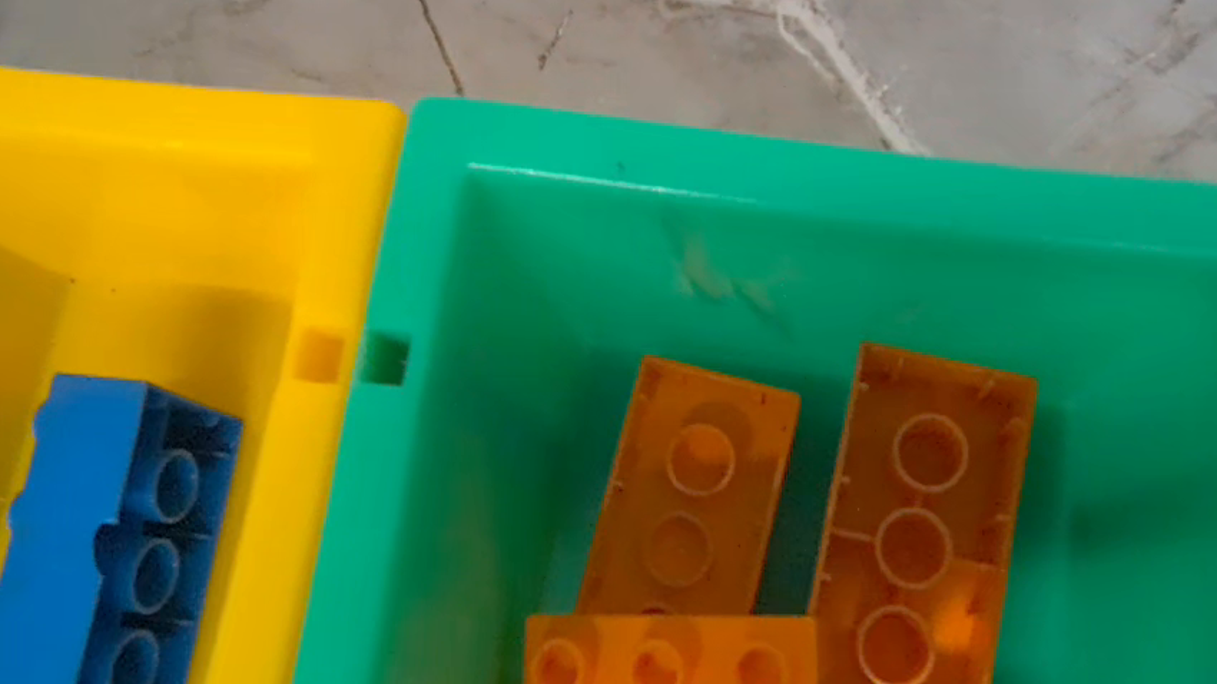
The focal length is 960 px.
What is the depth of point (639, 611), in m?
0.177
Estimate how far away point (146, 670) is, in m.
0.181
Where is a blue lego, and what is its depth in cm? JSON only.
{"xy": [96, 604], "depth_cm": 17.5}
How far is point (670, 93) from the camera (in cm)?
21.7
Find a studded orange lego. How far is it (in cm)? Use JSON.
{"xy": [687, 514], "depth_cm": 17.8}
